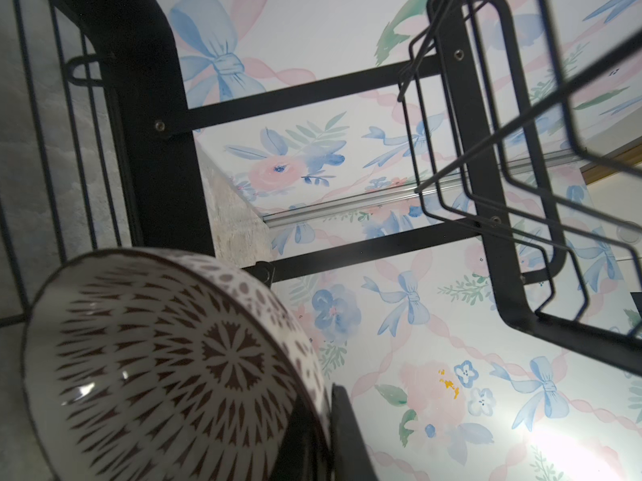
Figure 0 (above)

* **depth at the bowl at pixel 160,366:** 124 mm
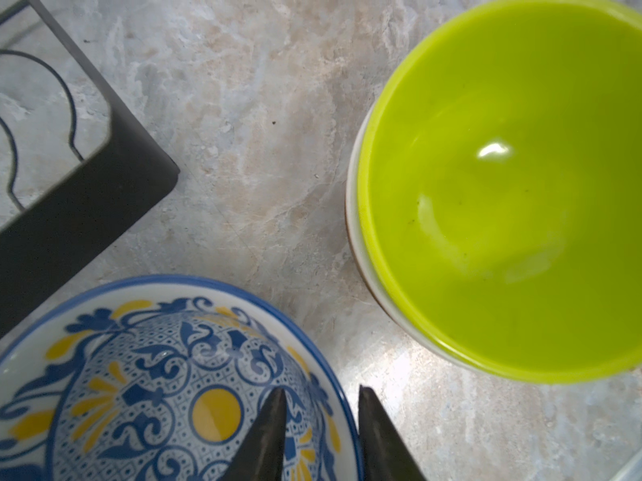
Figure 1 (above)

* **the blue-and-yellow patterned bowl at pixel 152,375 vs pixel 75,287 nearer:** the blue-and-yellow patterned bowl at pixel 152,375
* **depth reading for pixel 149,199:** 137 mm
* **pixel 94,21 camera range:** 167 mm
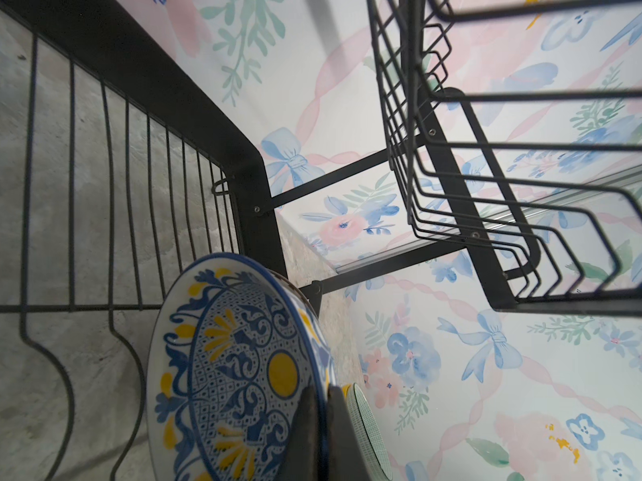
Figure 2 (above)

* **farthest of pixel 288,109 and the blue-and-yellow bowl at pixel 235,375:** pixel 288,109
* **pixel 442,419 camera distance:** 653 mm
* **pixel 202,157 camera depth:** 291 mm
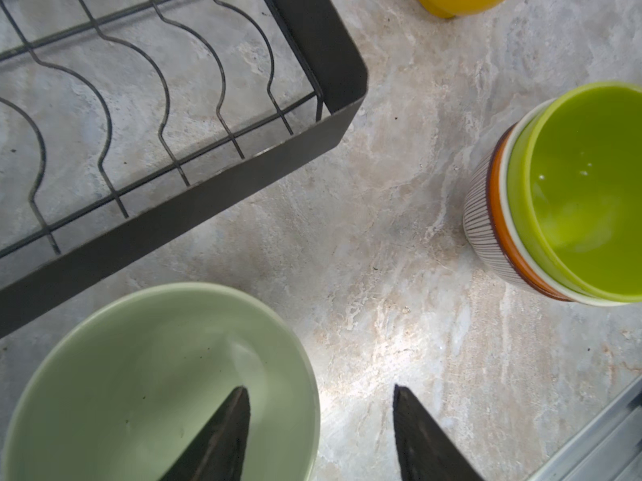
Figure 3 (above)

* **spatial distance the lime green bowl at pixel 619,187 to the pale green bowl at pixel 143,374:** 315 mm
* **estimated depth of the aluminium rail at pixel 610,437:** 222 mm
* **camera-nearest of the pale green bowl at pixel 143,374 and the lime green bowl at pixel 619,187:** the pale green bowl
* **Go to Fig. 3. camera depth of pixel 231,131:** 184 mm
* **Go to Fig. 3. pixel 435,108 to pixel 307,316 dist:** 189 mm
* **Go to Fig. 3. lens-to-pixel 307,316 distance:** 183 mm
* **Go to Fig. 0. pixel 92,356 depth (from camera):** 110 mm
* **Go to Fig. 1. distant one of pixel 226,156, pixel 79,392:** pixel 226,156
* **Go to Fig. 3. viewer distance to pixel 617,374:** 231 mm
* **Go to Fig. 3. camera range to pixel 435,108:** 226 mm
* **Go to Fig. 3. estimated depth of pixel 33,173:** 156 mm
